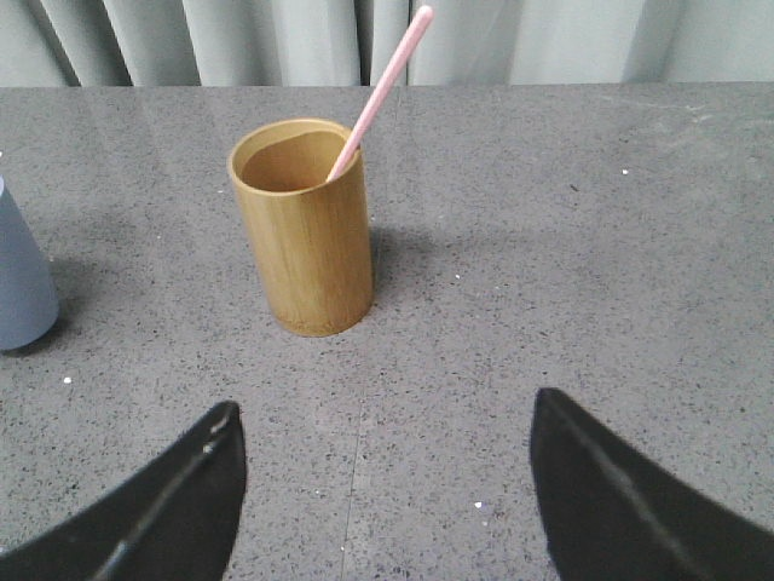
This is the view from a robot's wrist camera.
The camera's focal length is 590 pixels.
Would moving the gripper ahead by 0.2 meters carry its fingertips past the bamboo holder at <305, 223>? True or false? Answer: False.
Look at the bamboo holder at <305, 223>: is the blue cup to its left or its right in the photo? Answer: left
